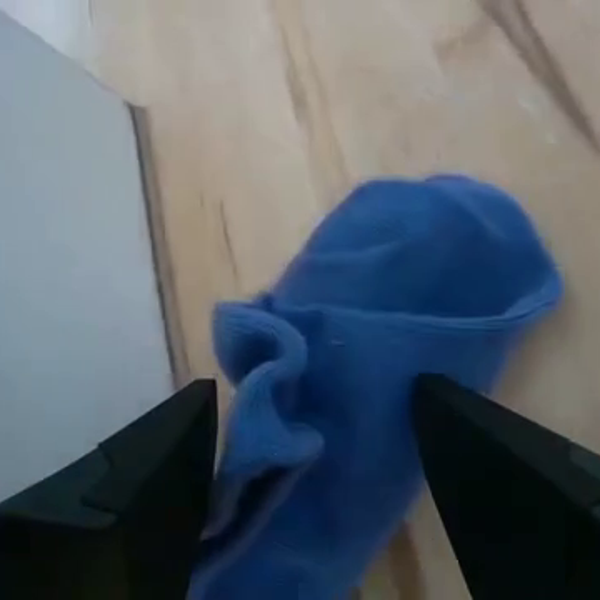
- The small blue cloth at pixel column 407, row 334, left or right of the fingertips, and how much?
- right 16 millimetres
